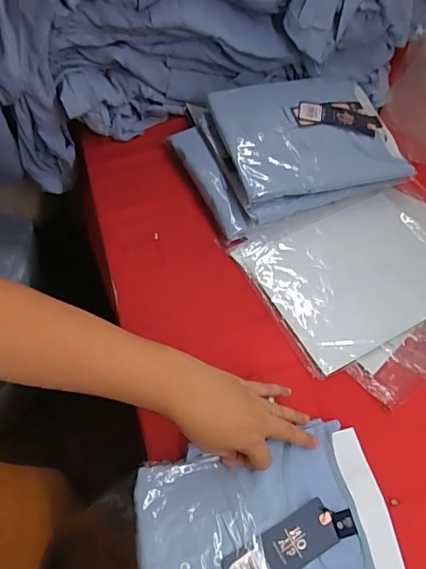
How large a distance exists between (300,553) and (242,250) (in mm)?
387

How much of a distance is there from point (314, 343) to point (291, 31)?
467 mm

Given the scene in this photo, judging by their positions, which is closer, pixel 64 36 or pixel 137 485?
pixel 137 485

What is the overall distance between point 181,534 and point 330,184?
48.9 cm

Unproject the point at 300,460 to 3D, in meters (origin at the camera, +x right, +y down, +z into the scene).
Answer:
(0.098, 0.198, 0.499)

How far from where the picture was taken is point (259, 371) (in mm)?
584

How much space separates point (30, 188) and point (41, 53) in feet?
1.197

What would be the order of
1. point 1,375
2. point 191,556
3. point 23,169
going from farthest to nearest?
point 23,169 → point 191,556 → point 1,375

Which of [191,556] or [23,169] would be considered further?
[23,169]

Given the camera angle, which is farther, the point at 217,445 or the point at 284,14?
the point at 284,14

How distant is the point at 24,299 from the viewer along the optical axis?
1.135 feet

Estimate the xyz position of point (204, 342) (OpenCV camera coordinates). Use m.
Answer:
(-0.011, 0.080, 0.609)

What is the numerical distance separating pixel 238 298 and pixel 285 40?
41.9 centimetres

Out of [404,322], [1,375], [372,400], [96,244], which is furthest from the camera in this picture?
[96,244]

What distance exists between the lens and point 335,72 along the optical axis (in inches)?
30.81

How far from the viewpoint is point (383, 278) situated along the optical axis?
25.08 inches

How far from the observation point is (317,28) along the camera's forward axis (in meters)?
0.698

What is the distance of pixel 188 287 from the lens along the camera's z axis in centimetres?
64.3

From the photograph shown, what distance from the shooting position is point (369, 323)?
0.600m

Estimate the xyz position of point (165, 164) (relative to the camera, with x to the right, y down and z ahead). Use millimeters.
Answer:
(-80, -196, 756)

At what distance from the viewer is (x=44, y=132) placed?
0.735 metres

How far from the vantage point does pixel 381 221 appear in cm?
69.0

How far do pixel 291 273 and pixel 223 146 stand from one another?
0.222 meters
